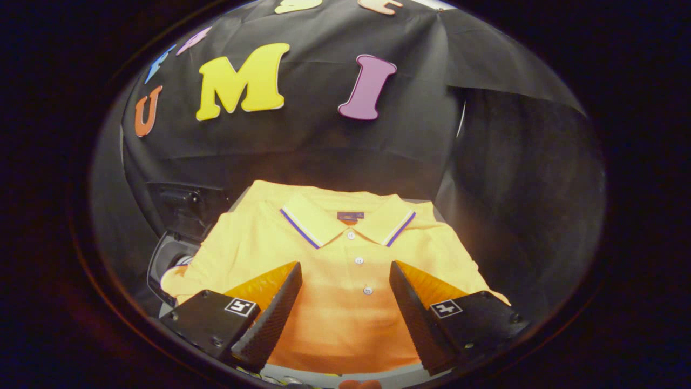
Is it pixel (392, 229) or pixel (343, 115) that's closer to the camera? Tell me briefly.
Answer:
Of the two, pixel (392, 229) and pixel (343, 115), the one nearest the camera is pixel (392, 229).
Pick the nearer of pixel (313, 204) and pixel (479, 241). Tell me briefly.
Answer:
The nearer to the camera, of pixel (313, 204) and pixel (479, 241), is pixel (313, 204).
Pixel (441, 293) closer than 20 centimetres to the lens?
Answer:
Yep.
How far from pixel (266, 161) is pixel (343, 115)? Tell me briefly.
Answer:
The actual distance between pixel (343, 115) and pixel (266, 161) is close to 33.7 centimetres.
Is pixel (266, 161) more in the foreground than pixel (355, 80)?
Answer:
Nope.
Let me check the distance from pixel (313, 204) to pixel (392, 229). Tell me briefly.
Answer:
The 3D distance between pixel (313, 204) and pixel (392, 229) comes to 10.4 centimetres.
